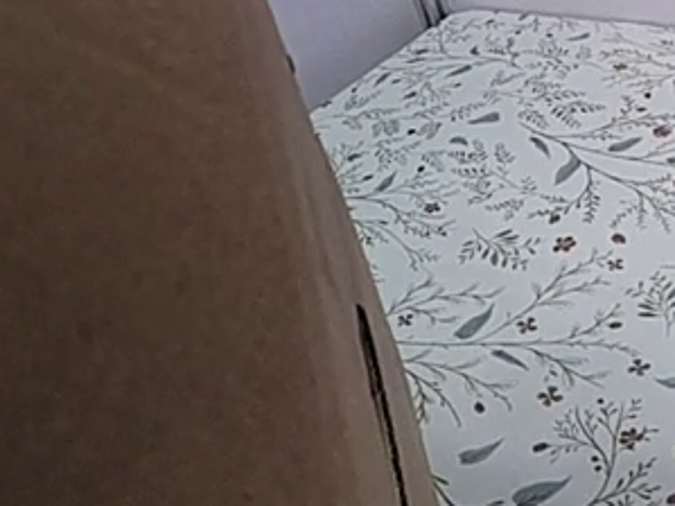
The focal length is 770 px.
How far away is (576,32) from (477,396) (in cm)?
48.5

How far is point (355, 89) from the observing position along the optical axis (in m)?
0.857

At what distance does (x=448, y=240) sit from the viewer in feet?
1.912

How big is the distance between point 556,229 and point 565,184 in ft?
0.183

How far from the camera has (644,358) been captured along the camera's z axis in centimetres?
42.8

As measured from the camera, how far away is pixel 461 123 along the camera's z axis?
2.339 ft

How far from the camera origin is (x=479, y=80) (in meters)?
0.768

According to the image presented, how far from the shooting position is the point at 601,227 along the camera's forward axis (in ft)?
1.737

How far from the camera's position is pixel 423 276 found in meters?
0.560

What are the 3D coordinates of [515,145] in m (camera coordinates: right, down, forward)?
(0.155, -0.090, 0.650)

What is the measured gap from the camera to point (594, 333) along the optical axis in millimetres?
457

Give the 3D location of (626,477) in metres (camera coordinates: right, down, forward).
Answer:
(0.152, 0.116, 0.372)

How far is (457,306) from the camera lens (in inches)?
20.56

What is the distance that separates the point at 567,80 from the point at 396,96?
189 mm

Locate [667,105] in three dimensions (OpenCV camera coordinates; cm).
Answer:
(28.6, -11.9, 61.4)

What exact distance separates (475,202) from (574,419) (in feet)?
0.772
